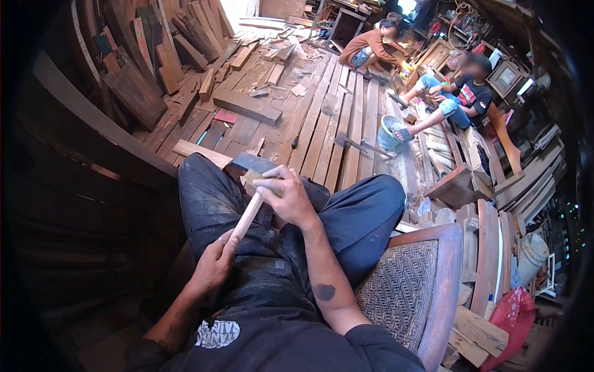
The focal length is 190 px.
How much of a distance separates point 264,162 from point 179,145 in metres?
1.00

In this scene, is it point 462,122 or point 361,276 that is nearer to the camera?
point 361,276

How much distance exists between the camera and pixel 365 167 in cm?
130.8

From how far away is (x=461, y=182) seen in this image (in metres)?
1.14

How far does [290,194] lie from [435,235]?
324 mm

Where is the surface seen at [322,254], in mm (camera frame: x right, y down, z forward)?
(44, 143, 369)

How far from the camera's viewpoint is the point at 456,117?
4.213 feet

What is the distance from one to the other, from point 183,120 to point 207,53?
937 millimetres

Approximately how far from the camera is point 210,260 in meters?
0.31

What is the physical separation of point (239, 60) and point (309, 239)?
1932 millimetres

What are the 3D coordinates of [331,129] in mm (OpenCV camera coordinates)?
(225, -407, 1353)

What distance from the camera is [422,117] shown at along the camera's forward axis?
192.9 centimetres

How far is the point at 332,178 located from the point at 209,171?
771 mm

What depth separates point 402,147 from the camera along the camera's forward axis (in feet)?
4.89

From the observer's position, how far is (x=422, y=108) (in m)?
1.94

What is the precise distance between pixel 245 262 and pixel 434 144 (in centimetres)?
206.9

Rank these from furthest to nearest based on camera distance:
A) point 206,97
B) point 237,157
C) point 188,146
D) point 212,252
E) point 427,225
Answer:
point 206,97
point 188,146
point 427,225
point 237,157
point 212,252

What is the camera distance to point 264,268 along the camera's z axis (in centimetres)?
38.6

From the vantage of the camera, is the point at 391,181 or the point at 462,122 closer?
the point at 391,181

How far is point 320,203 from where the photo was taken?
19.22 inches

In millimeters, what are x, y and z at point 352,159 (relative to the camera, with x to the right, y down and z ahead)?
(343, -172, 1252)

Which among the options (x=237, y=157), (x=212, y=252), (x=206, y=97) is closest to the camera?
(x=212, y=252)

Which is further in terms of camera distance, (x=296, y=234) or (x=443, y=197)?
(x=443, y=197)
